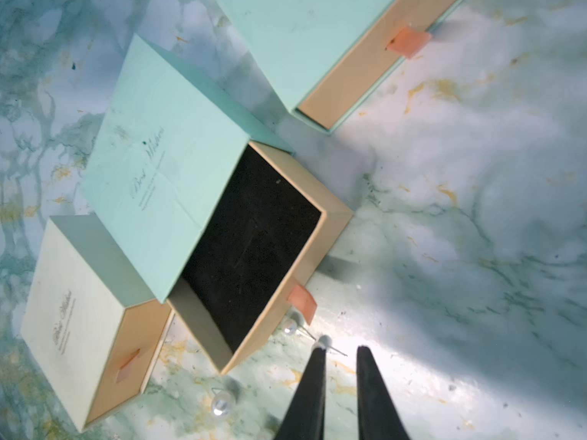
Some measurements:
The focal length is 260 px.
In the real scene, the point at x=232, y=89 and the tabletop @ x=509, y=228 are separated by 6.2 inches, point to point.
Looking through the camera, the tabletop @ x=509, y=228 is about 3.5 inches away.
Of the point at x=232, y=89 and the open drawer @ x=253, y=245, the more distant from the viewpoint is the point at x=232, y=89.
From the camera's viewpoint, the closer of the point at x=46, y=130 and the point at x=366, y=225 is the point at x=366, y=225.
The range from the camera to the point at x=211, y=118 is 4.7 inches.
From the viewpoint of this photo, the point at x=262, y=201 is 4.7 inches away.
